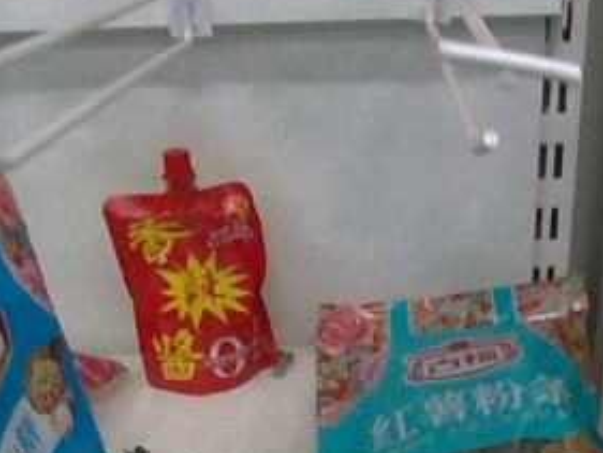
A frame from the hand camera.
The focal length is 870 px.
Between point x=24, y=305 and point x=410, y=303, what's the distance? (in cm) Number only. 31.3
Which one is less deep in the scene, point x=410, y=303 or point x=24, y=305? point x=24, y=305
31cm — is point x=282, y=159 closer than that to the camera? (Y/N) N
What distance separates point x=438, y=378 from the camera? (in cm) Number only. 54.2
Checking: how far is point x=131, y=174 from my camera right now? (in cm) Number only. 61.9
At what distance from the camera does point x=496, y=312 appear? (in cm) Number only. 62.0
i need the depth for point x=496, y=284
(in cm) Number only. 64.2
